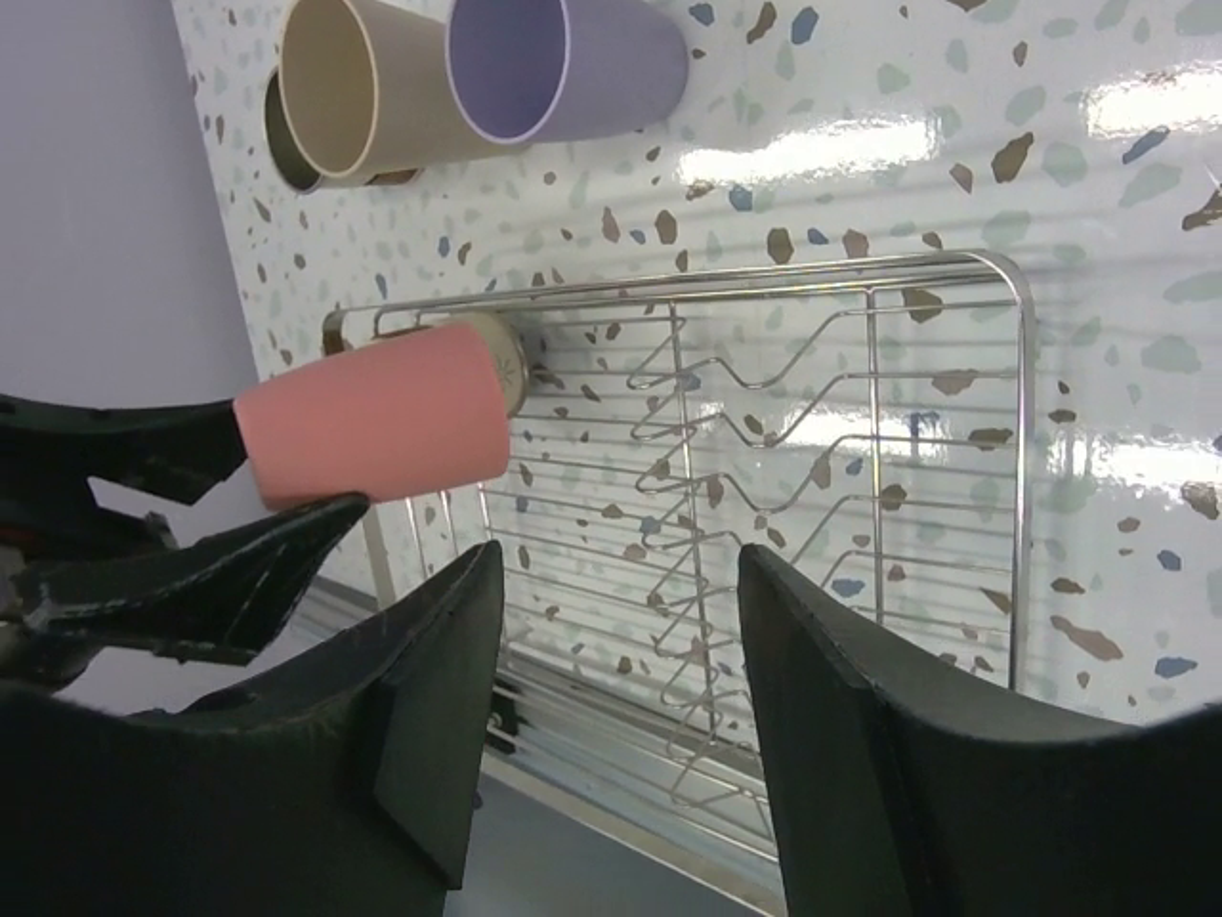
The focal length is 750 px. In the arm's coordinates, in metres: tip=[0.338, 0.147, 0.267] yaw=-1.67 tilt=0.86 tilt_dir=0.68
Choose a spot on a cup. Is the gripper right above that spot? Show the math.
Cup: at (541, 67)
Where the gripper would land: (981, 375)
Error right in the image ≈ -0.210 m
Error up in the image ≈ 0.142 m
Image right, in the arm's axes = (cos(yaw), sin(yaw)) = (cos(-1.67), sin(-1.67)) = (-0.099, -0.995)
Image up, in the arm's axes = (-sin(yaw), cos(yaw)) = (0.995, -0.099)
Move = error right × image right + error up × image up = -0.210 × (-0.099, -0.995) + 0.142 × (0.995, -0.099) = (0.162, 0.195) m
Target = tip + move = (0.338, 0.147) + (0.162, 0.195) = (0.500, 0.342) m
Length of the move = √(0.162² + 0.195²) = 0.254 m
Lined up (within 0.02 m)? 0.254 ≥ 0.02, so no
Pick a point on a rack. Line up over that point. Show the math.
Rack: at (829, 411)
Where the gripper would land: (981, 375)
Error right in the image ≈ -0.072 m
Error up in the image ≈ -0.027 m
Image right, in the arm's axes = (cos(yaw), sin(yaw)) = (cos(-1.67), sin(-1.67)) = (-0.099, -0.995)
Image up, in the arm's axes = (-sin(yaw), cos(yaw)) = (0.995, -0.099)
Move = error right × image right + error up × image up = -0.072 × (-0.099, -0.995) + (-0.027) × (0.995, -0.099) = (-0.020, 0.074) m
Target = tip + move = (0.338, 0.147) + (-0.020, 0.074) = (0.318, 0.221) m
Length of the move = √((-0.020)² + 0.074²) = 0.077 m
Already lined up (within 0.02 m)? 0.077 ≥ 0.02, so no
